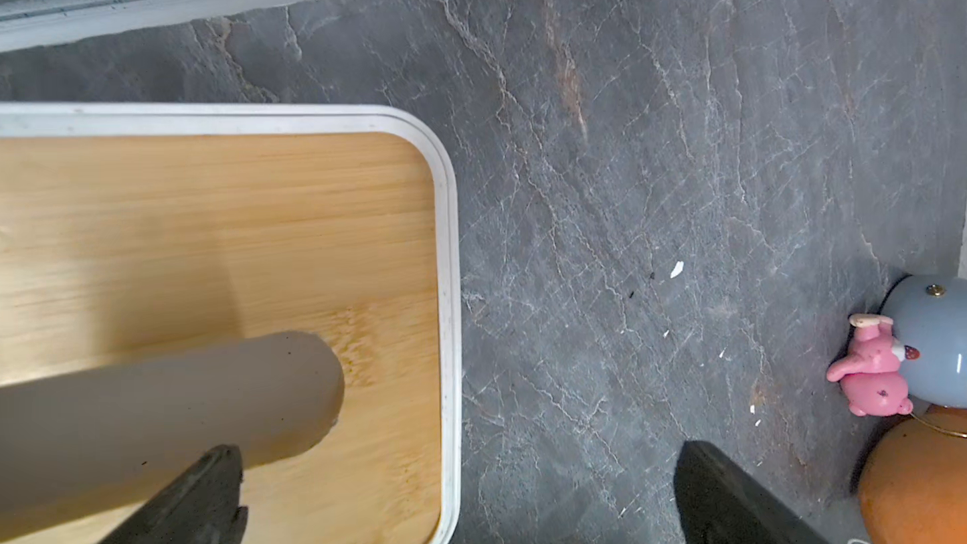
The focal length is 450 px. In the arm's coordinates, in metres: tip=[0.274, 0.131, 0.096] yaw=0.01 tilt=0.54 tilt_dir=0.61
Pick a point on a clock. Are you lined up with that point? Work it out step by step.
Clock: pixel (952, 318)
Spot straight below the gripper: (413, 404)
Gap right in the image ~ 0.394 m
Gap up in the image ~ -0.048 m (measured parallel to the ground, though from here the point appears above the landing spot)
Image right, in the arm's axes = (cos(yaw), sin(yaw)) = (cos(0.01), sin(0.01)) = (1.000, 0.010)
Image up, in the arm's axes = (-sin(yaw), cos(yaw)) = (-0.010, 1.000)
Move = gap right * image right + gap up * image up = 0.394 * (1.000, 0.010) + (-0.048) * (-0.010, 1.000) = (0.394, -0.044) m
Target = tip + move = (0.274, 0.131) + (0.394, -0.044) = (0.668, 0.087) m
Length of the move = sqrt(0.394**2 + (-0.044)**2) = 0.396 m
Lined up (within 0.02 m)? 0.396 >= 0.02, so no
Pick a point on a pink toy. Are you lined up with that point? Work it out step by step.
Pink toy: pixel (867, 371)
Spot straight below the gripper: (413, 404)
Gap right in the image ~ 0.345 m
Gap up in the image ~ -0.083 m (measured parallel to the ground, though from here the point appears above the landing spot)
Image right, in the arm's axes = (cos(yaw), sin(yaw)) = (cos(0.01), sin(0.01)) = (1.000, 0.010)
Image up, in the arm's axes = (-sin(yaw), cos(yaw)) = (-0.010, 1.000)
Move = gap right * image right + gap up * image up = 0.345 * (1.000, 0.010) + (-0.083) * (-0.010, 1.000) = (0.346, -0.080) m
Target = tip + move = (0.274, 0.131) + (0.346, -0.080) = (0.620, 0.051) m
Length of the move = sqrt(0.346**2 + (-0.080)**2) = 0.355 m
Lined up (within 0.02 m)? 0.355 >= 0.02, so no
